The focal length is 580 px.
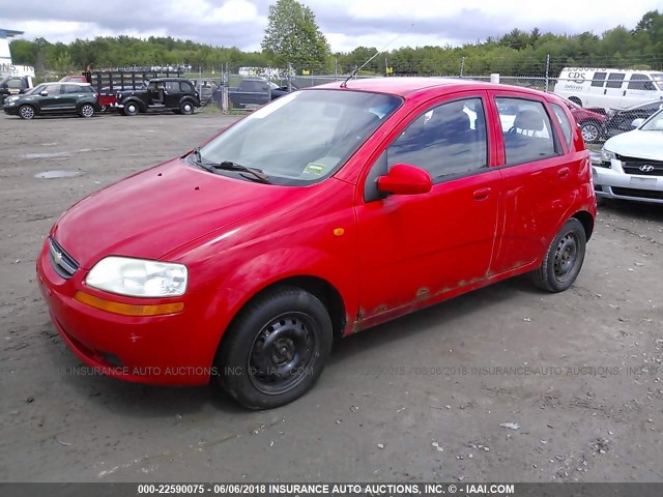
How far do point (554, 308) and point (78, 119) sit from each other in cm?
2169

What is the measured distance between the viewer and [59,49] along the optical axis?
258 feet

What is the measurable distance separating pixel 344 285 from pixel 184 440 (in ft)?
3.80

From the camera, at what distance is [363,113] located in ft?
12.0

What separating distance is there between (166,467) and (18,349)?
5.32ft

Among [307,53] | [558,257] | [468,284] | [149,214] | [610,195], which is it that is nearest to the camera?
[149,214]

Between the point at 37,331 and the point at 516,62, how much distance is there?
29.2 m

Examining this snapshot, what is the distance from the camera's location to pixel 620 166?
25.6 ft

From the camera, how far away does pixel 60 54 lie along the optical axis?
242 feet

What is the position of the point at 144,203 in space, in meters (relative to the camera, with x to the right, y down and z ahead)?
(-1.05, -0.25, 3.25)

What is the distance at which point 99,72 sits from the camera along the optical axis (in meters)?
26.2

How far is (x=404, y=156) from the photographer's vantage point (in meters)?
3.54

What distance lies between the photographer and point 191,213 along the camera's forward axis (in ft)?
9.89

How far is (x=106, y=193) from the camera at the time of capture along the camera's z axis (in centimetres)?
361

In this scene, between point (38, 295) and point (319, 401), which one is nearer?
point (319, 401)

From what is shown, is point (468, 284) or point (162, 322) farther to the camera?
point (468, 284)

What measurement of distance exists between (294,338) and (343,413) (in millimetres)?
490

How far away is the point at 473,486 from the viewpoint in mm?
2654

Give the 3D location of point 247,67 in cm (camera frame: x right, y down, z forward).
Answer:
(-551, -1180, 3781)

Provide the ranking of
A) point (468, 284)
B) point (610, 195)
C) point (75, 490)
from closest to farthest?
1. point (75, 490)
2. point (468, 284)
3. point (610, 195)

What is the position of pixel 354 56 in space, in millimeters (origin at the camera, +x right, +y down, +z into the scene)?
(1438, -11853, 35719)

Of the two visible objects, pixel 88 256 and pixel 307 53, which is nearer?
pixel 88 256

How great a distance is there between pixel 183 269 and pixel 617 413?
8.24ft
